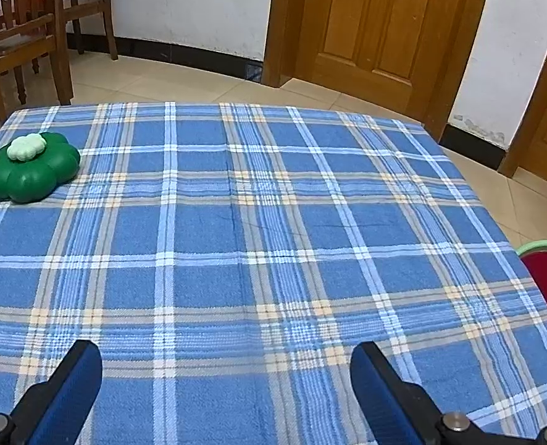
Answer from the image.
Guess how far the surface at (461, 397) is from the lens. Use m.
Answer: Its depth is about 0.213 m.
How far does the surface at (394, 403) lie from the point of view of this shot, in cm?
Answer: 8.2 cm.
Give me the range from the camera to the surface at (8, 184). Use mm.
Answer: Somewhere near 272 mm.
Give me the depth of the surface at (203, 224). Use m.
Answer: Around 0.298 m.
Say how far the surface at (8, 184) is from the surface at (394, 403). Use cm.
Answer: Approximately 33.1 cm.
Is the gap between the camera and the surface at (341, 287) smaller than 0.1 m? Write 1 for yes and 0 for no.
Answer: 0
